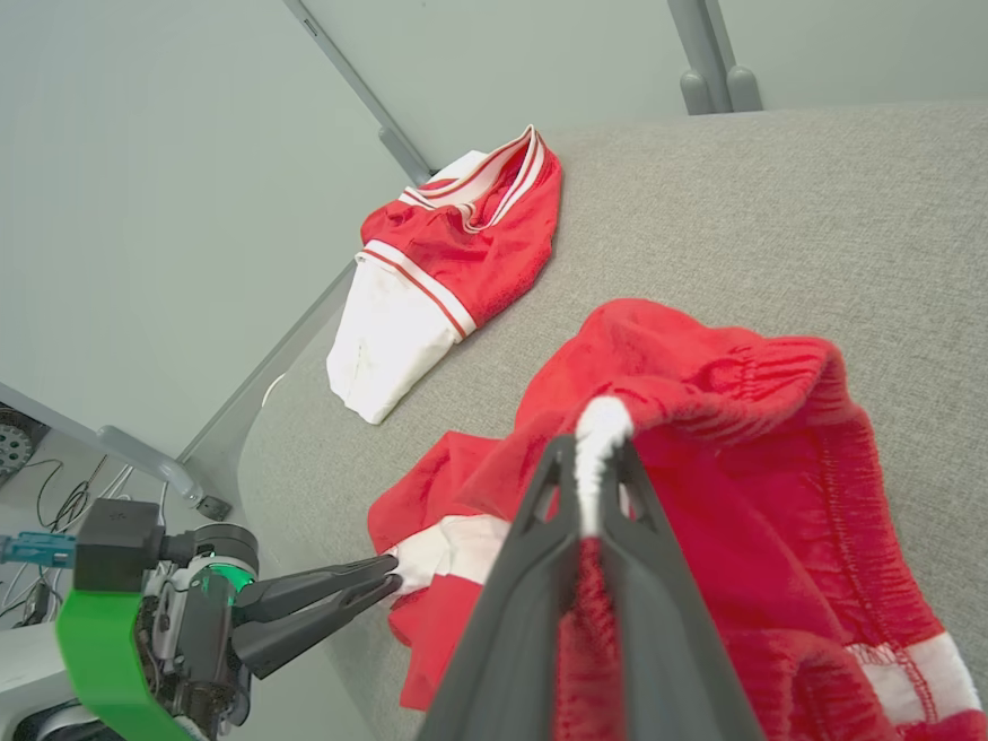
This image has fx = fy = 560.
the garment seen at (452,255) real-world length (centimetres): 22.7
